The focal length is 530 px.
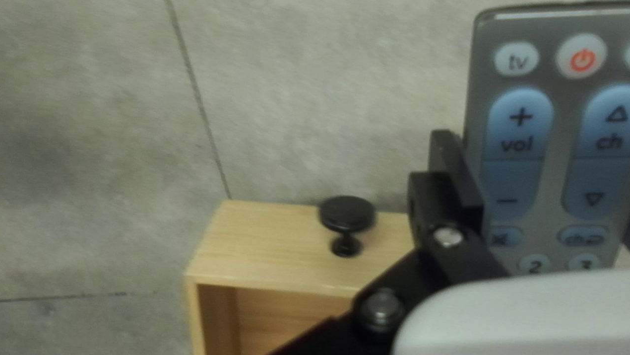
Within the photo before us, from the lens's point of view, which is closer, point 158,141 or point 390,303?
point 390,303

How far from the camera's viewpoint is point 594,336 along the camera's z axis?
71mm

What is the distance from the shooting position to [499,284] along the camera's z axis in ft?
0.265

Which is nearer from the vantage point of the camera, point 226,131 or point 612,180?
point 612,180

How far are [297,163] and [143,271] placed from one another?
0.629 feet

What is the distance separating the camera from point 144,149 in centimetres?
42.2

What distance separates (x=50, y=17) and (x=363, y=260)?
27.0 cm

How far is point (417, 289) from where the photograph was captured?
10.8cm

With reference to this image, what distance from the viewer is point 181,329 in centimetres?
53.5

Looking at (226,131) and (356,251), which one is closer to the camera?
(356,251)

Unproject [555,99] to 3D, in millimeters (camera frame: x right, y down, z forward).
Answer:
(57, -19, 122)

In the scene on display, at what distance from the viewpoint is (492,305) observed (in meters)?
0.077

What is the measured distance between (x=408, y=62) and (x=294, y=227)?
135 millimetres

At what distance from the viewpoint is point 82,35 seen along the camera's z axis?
376 mm

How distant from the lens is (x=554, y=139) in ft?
0.420

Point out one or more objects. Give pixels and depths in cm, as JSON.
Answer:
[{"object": "grey table", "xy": [326, 66], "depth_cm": 36.2}, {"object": "grey remote control", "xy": [564, 136], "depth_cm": 12.8}, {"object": "open wooden drawer", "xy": [271, 249], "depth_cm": 29.4}]

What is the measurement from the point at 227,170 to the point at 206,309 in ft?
0.471

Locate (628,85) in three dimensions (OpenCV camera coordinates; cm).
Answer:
(7.3, -2.1, 11.9)
